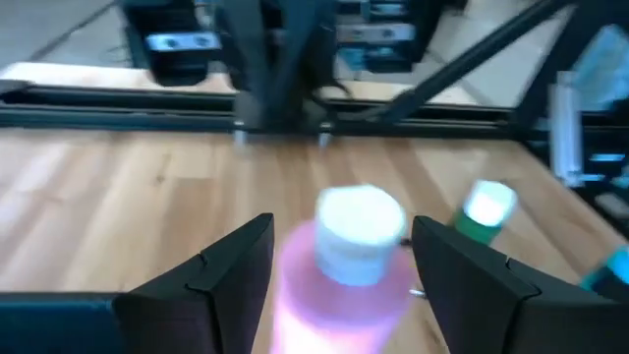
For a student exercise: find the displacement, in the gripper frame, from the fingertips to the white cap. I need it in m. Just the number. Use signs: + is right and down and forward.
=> (0.002, -0.010, -0.013)
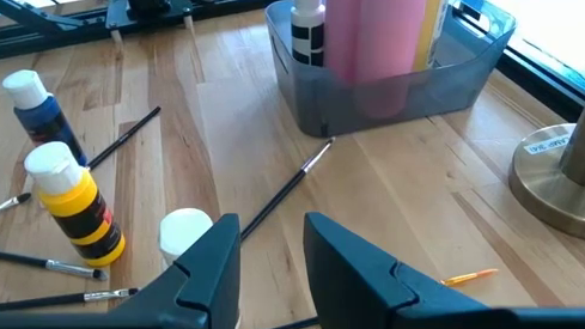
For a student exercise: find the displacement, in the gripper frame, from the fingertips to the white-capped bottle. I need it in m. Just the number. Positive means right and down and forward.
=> (-0.036, 0.039, 0.061)
